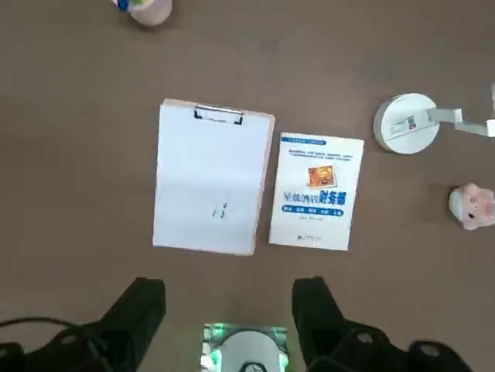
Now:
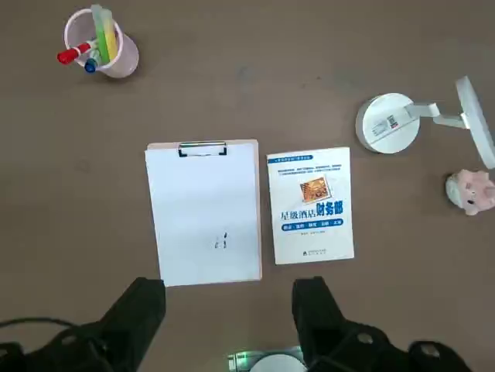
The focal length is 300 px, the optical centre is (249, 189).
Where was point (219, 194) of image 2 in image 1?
[226, 163]
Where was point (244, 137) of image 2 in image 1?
[262, 111]
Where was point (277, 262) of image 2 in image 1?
[270, 241]
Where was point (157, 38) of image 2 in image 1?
out of view
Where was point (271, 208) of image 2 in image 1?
[275, 186]
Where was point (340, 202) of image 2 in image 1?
[344, 193]
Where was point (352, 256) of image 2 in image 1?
[345, 248]
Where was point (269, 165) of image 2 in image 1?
[281, 143]
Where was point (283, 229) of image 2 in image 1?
[283, 209]
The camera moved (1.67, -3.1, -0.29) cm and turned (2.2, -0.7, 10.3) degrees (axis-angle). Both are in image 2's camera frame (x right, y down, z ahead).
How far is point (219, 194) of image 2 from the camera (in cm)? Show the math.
Same point in image 1: (226, 163)
Lens distortion: small
Without the rotation = (226, 163) rotated by (-2.2, 0.7, -10.3) degrees = (226, 179)
Parallax in y = 179 - 194 = -15 px
Pixels from centre = 179 - 189 = -10 px
Depth = (focal length * move down - pixels from centre * move ahead) / parallax = (300 * (-3.1) - (-10) * (-0.29)) / (-15) = (-930 - 2.9) / (-15) = -932.9 / (-15) = 62.2 cm
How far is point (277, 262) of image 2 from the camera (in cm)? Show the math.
Same point in image 1: (270, 241)
Lens distortion: small
Without the rotation = (270, 241) rotated by (-2.2, 0.7, -10.3) degrees = (284, 248)
Parallax in y = 248 - 262 = -14 px
Pixels from centre = 248 - 189 = 59 px
Depth = (focal length * move down - pixels from centre * move ahead) / parallax = (300 * (-3.1) - 59 * (-0.29)) / (-14) = (-930 - (-17.11)) / (-14) = -912.89 / (-14) = 65.2 cm
